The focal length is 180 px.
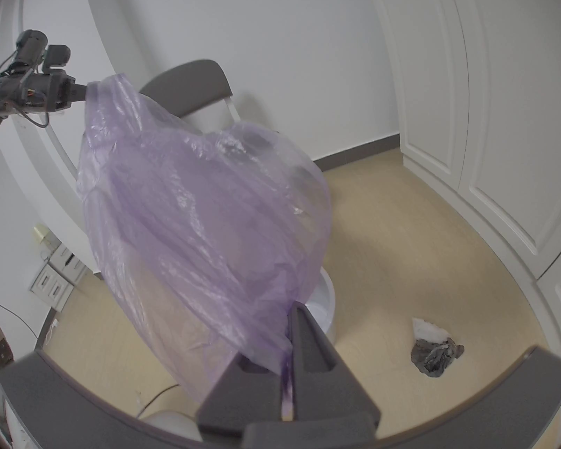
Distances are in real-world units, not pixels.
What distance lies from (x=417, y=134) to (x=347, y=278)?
25.73 inches

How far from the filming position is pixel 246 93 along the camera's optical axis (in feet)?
2.473

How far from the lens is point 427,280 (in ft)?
1.394

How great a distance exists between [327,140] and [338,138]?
6.5cm

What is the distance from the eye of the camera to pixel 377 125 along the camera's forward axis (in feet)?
2.848

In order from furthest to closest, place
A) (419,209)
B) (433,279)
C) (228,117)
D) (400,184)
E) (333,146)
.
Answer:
1. (333,146)
2. (228,117)
3. (400,184)
4. (419,209)
5. (433,279)

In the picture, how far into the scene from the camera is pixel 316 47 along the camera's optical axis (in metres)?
0.612

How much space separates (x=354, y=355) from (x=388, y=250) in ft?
1.131

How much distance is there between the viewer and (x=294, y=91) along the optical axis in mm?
758

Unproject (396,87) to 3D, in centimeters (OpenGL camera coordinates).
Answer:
(50.1, 57.9, -55.6)

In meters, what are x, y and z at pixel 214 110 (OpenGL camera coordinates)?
(-0.345, 0.584, -0.790)

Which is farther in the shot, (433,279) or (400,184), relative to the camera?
(400,184)

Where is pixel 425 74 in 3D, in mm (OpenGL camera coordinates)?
(488, 491, -369)

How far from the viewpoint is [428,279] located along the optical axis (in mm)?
424

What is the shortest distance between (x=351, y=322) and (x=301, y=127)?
90.9 cm

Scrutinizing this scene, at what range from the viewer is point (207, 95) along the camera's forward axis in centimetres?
58.3

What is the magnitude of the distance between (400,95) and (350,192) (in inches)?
19.95

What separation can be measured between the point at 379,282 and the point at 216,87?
92.0 centimetres

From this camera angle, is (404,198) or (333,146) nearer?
(404,198)

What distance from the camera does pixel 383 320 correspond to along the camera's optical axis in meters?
0.413

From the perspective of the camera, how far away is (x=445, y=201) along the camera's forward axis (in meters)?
0.561

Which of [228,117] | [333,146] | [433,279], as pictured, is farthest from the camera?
[333,146]

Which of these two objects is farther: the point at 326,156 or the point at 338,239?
the point at 326,156
